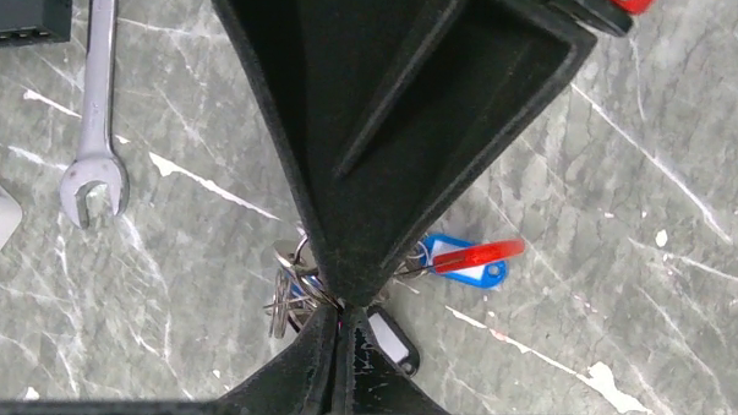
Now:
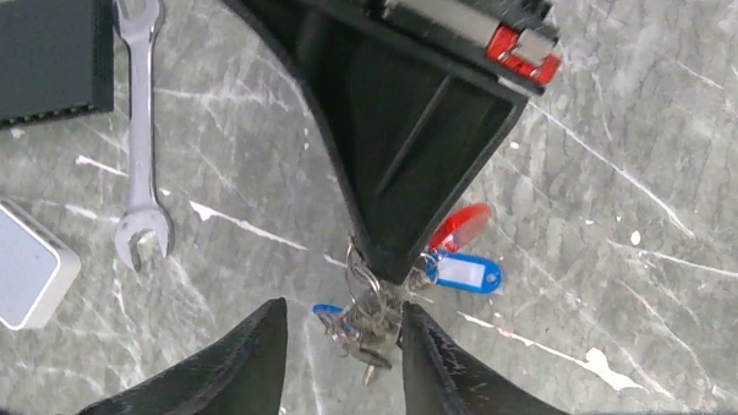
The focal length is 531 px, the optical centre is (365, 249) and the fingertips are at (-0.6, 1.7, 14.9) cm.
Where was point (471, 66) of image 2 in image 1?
out of view
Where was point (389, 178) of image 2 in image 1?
[359, 152]
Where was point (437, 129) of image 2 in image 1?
[440, 82]
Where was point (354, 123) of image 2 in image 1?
[307, 65]
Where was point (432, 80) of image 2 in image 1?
out of view
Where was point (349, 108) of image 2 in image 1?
[300, 42]
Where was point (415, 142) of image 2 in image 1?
[402, 99]
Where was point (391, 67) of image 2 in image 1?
out of view
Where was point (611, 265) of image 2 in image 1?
[629, 267]
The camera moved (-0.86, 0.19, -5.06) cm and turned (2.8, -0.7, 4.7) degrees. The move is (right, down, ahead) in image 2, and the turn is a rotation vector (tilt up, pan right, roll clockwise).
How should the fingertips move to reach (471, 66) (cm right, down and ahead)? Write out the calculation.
Match in image 1: out of view, so can't triangulate
Depth by eye ≈ 14.6 cm
Right of the camera = (x − centre x) × depth / focal length = (471 − 365) × 14.6 / 531 = 2.9 cm
Down from the camera = (y − centre y) × depth / focal length = (66 − 249) × 14.6 / 531 = -5.0 cm
From the fingertips = (right, down, depth) − fingertips = (2.9, -5.0, 14.6) − (-0.6, 1.7, 14.9) = (3.5, -6.7, -0.3) cm
Between the fingers? no
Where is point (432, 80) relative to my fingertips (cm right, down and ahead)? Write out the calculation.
Match in image 1: out of view, so can't triangulate
Depth by eye ≈ 15.5 cm
Right of the camera = (x − centre x) × depth / focal length = (432 − 365) × 15.5 / 531 = 2.0 cm
Down from the camera = (y − centre y) × depth / focal length = (80 − 249) × 15.5 / 531 = -4.9 cm
From the fingertips = (right, down, depth) − fingertips = (2.0, -4.9, 15.5) − (-0.6, 1.7, 14.9) = (2.6, -6.6, 0.6) cm
Between the fingers? no
